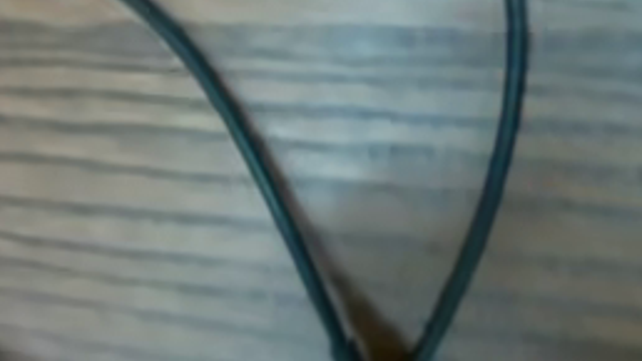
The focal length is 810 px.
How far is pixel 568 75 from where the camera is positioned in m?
0.164

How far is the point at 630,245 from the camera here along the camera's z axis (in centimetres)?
16.5

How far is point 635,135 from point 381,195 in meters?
0.055

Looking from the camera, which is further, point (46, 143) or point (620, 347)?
point (46, 143)

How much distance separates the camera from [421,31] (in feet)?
0.559

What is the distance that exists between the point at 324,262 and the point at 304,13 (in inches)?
2.17

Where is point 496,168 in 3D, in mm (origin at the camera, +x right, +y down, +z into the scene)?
(37, -3, 169)

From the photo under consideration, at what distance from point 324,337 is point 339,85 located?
0.186ft

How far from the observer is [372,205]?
0.583 feet

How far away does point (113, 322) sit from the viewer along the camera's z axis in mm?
196

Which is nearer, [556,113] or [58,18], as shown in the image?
[556,113]

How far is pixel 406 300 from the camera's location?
0.585 feet

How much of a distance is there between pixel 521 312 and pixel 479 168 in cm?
3.3

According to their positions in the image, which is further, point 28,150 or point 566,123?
point 28,150

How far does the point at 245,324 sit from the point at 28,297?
2.15 inches

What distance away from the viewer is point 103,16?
187 mm

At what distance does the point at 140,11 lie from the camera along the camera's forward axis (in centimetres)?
18.4

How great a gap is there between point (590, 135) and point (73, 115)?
117 millimetres

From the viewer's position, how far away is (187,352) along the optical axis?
19.3 centimetres

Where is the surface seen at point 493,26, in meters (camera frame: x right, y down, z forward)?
(0.037, -0.032, 0.167)

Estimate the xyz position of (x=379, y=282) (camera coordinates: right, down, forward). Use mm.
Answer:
(13, 23, 179)
